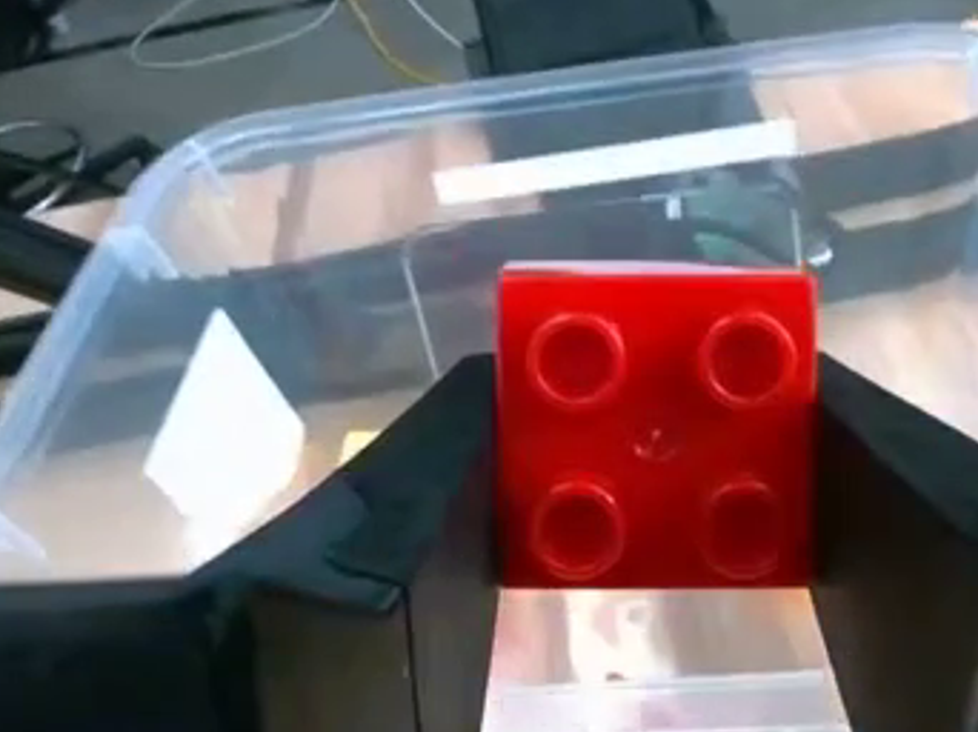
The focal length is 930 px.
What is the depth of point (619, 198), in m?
0.282
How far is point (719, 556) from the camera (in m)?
0.091
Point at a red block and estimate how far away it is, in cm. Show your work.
Location: (656, 421)
Edge pixels: (657, 267), (657, 587)
Span in pixels = 587 - 267 = 320 px
Physical span ≈ 3.1 cm
Depth = focal length × physical span / span in pixels = 930 × 3.1 / 320 = 9.0 cm
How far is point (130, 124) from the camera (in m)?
2.280
